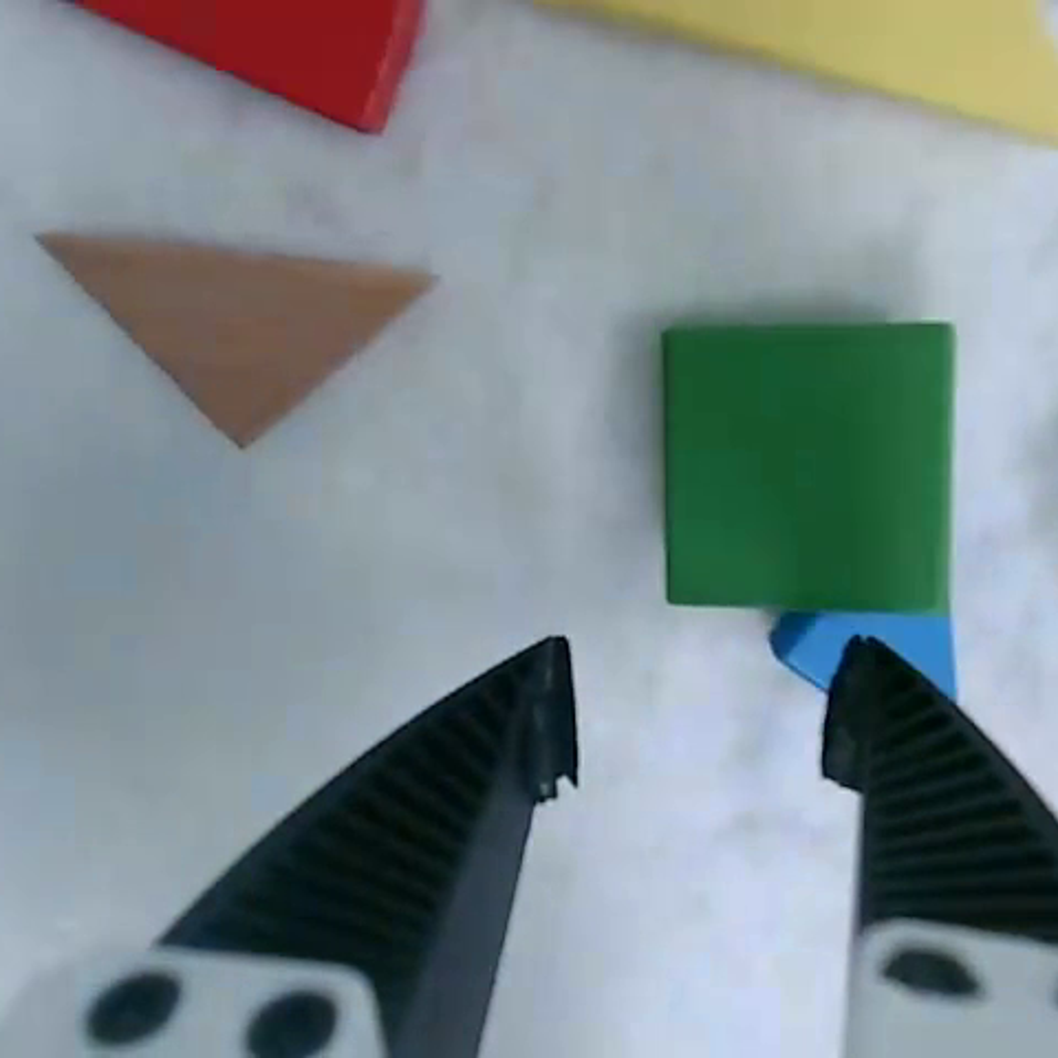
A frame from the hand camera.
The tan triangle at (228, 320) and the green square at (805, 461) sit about 7 cm from each other.
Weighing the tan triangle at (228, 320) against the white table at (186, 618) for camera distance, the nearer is the tan triangle.
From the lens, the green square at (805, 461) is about 13 cm away.
